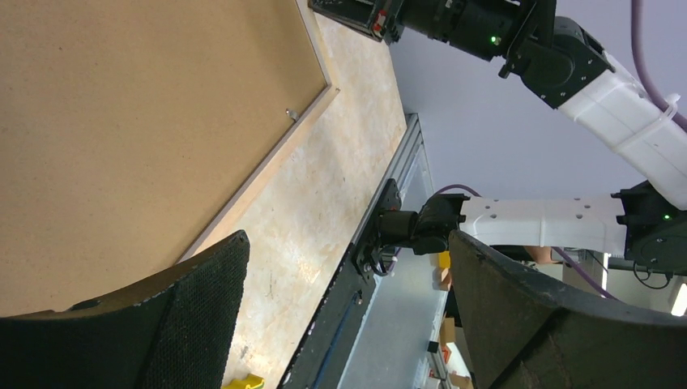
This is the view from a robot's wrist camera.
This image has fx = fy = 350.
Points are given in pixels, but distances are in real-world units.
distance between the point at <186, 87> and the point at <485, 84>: 0.595 m
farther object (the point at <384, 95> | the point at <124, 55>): the point at <384, 95>
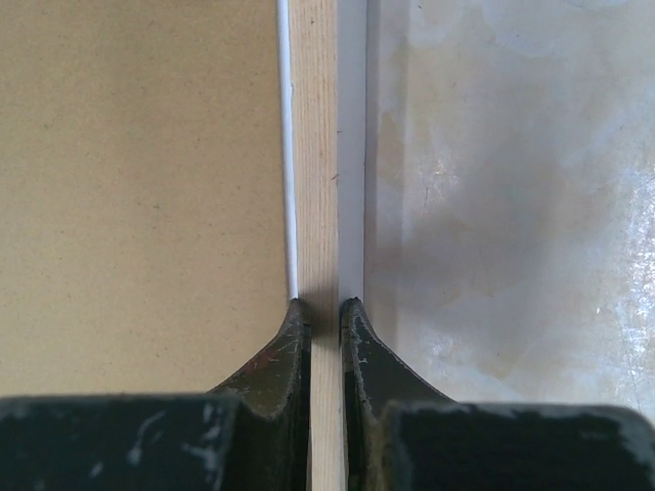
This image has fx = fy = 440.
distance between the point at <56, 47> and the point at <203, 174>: 0.077 m
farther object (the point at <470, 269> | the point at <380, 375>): the point at <470, 269>
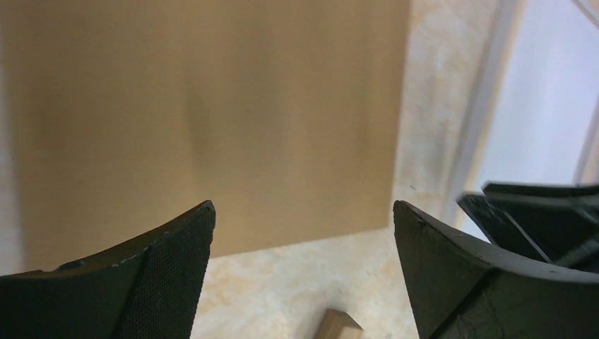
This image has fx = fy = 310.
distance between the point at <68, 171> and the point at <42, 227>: 0.038 m
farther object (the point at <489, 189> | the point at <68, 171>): the point at <489, 189>
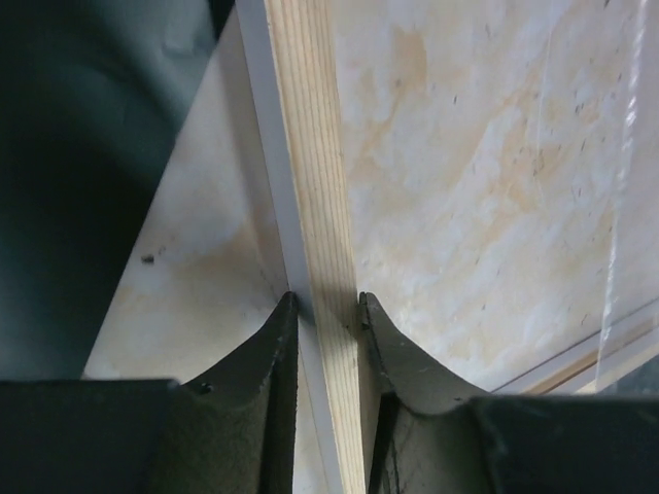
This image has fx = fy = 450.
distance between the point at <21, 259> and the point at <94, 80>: 0.046 m
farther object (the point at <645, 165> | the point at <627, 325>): the point at <627, 325>
